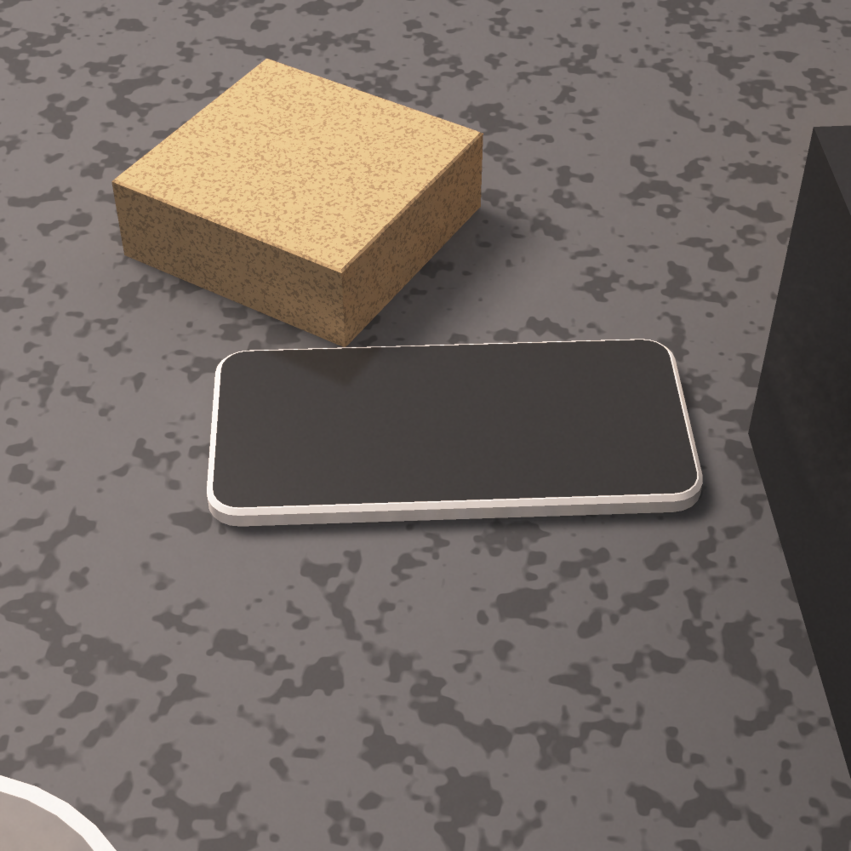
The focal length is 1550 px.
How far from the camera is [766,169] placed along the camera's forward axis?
0.614m

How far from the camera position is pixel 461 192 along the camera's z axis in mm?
575

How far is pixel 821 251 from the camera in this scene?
1.386 ft

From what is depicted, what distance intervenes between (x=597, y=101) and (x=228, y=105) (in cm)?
16.1

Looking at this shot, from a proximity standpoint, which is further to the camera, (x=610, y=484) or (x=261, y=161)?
(x=261, y=161)

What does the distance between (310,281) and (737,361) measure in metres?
0.150

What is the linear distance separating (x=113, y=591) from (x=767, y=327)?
245 mm

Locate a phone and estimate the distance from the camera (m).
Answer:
[449, 433], 0.498 m

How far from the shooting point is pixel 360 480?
0.484 m

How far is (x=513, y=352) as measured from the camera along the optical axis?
0.525m

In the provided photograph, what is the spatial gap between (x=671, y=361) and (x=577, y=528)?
0.253 ft

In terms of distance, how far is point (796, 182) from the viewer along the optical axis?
608 millimetres

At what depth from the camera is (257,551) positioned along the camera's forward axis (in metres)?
0.474

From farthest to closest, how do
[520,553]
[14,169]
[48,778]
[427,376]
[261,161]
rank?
[14,169]
[261,161]
[427,376]
[520,553]
[48,778]

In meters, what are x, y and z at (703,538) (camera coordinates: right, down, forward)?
(0.086, 0.035, 0.478)

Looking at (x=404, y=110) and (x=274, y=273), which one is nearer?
(x=274, y=273)

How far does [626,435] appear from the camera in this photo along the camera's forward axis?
0.498 m

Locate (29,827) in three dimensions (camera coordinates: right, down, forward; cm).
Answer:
(-7.5, 7.6, 29.2)
